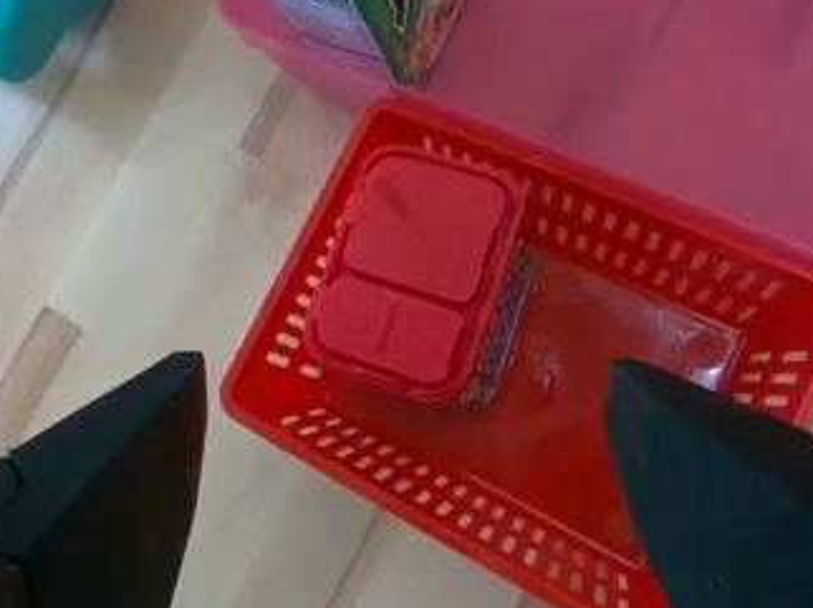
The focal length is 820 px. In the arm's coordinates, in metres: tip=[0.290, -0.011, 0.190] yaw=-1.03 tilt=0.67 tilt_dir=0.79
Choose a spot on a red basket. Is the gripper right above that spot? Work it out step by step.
Red basket: at (491, 475)
Going straight down, the gripper lands at: (467, 456)
Gap right in the picture: about 0.008 m
Gap up in the picture: about -0.007 m
Picture right, in the arm's axes = (cos(yaw), sin(yaw)) = (cos(-1.03), sin(-1.03)) = (0.515, -0.857)
Picture up, in the arm's axes = (-sin(yaw), cos(yaw)) = (0.857, 0.515)
Move = gap right * picture right + gap up * picture up = 0.008 * (0.515, -0.857) + (-0.007) * (0.857, 0.515) = (-0.002, -0.010) m
New position = tip + move = (0.290, -0.011) + (-0.002, -0.010) = (0.288, -0.021) m
Length of the move = sqrt((-0.002)^2 + (-0.010)^2) = 0.010 m
Lined up (within 0.02 m)? 0.010 < 0.02, so yes
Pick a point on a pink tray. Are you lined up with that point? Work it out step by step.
Pink tray: at (799, 13)
Going straight down, the gripper lands at: (467, 456)
Gap right in the picture: about 0.126 m
Gap up in the picture: about 0.152 m
Picture right, in the arm's axes = (cos(yaw), sin(yaw)) = (cos(-1.03), sin(-1.03)) = (0.515, -0.857)
Picture up, in the arm's axes = (-sin(yaw), cos(yaw)) = (0.857, 0.515)
Move = gap right * picture right + gap up * picture up = 0.126 * (0.515, -0.857) + 0.152 * (0.857, 0.515) = (0.195, -0.030) m
New position = tip + move = (0.290, -0.011) + (0.195, -0.030) = (0.485, -0.041) m
Length of the move = sqrt(0.195^2 + (-0.030)^2) = 0.197 m
Lined up (within 0.02 m)? 0.197 >= 0.02, so no
